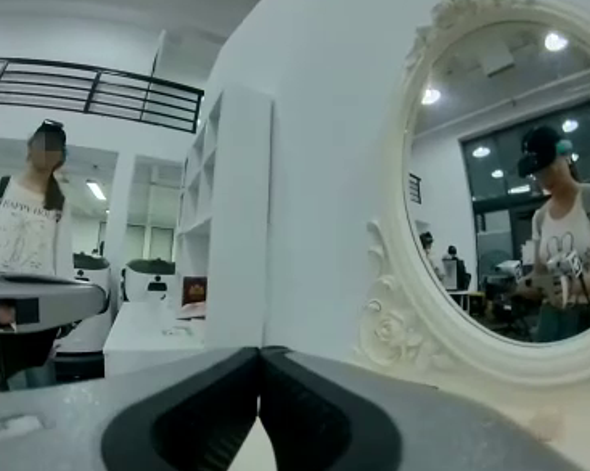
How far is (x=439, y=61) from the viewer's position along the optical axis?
0.427 meters

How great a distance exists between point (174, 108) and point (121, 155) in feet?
3.443

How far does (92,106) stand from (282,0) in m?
2.753

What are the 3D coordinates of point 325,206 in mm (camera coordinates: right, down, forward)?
(95, -89, 750)

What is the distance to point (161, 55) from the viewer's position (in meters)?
3.013

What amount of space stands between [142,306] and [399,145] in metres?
1.623

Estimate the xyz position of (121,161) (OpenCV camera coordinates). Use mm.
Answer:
(-2038, -875, 2346)

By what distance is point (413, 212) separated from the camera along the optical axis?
19.54 inches

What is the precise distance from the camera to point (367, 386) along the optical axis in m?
0.074

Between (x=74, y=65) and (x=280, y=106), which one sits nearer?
(x=280, y=106)

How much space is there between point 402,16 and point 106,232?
9.684 ft

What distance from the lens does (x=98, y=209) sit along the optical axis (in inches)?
138.47

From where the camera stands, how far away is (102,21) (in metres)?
2.326

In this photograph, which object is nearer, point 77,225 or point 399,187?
point 399,187

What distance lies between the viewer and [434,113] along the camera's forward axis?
0.473 m

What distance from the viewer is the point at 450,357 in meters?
0.371

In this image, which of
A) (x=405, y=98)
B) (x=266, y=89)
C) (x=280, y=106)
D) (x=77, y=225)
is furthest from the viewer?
(x=77, y=225)
